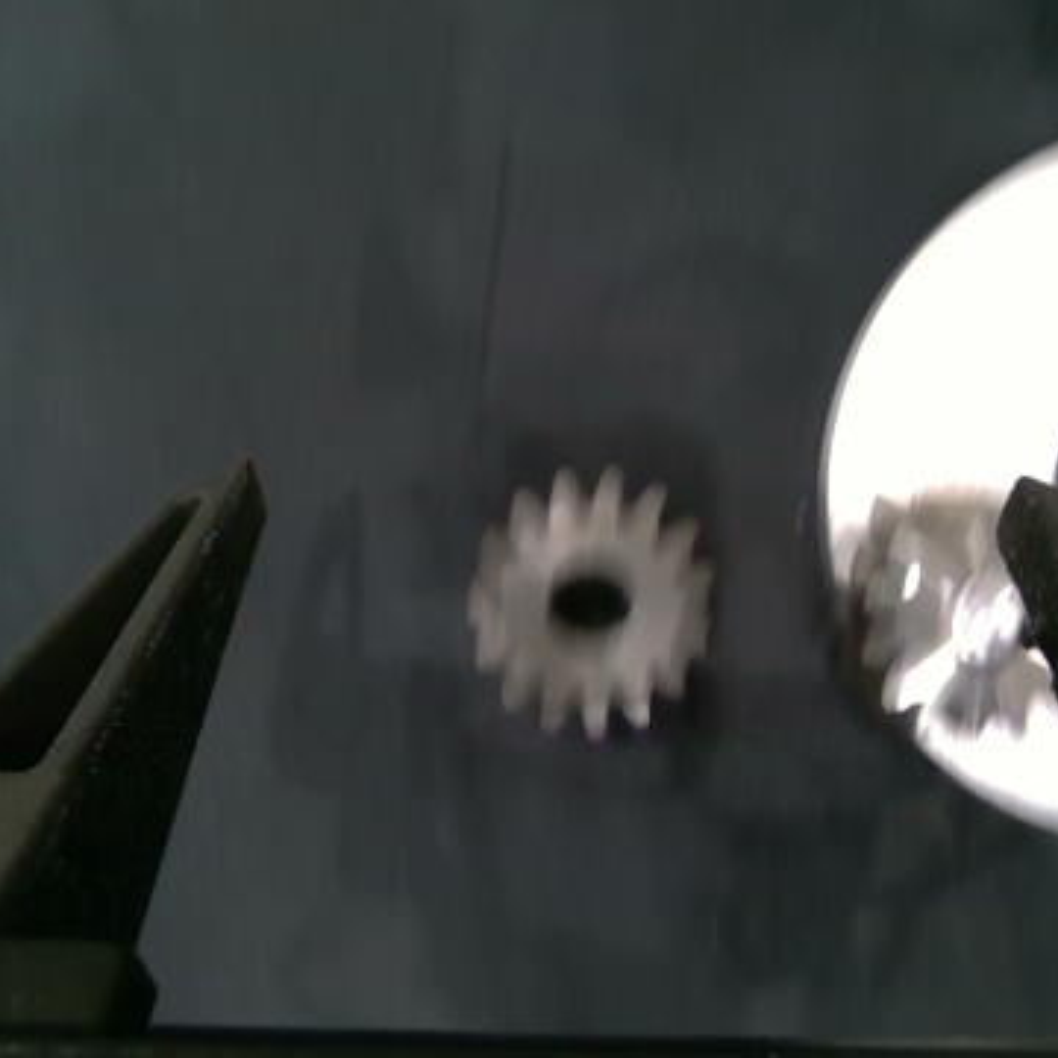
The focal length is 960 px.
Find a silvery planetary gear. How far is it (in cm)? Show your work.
Pixel: (583, 662)
Endpoints: (471, 603), (706, 603)
Size in pixels = 706 − 471 = 235 px
Actual size ≈ 4.1 cm
Distance from the camera = focal length × actual size ÷ size in pixels = 960 × 4.1 ÷ 235 = 16.7 cm
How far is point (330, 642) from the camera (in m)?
0.19
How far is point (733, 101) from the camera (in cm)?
18.6
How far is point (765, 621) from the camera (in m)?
0.19
